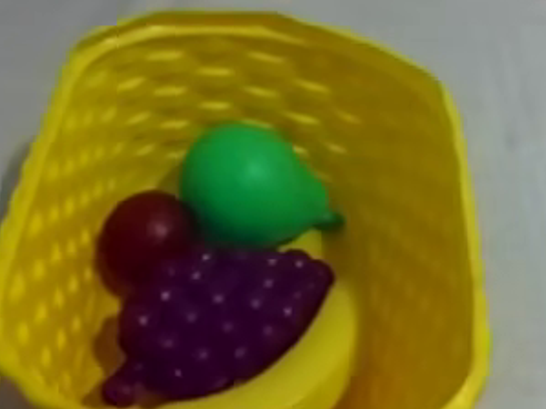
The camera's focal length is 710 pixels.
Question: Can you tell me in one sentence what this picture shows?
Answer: A yellow basket holds several toy fruits, including a green pear, a bunch of purple grapes, a yellow banana and a round dark red fruit.

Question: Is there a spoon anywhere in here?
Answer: No, there's no spoon.

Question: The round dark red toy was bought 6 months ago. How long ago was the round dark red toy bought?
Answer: It was bought 6 months ago.

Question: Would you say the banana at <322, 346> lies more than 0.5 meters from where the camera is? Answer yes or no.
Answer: no

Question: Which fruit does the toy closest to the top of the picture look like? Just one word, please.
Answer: Pear

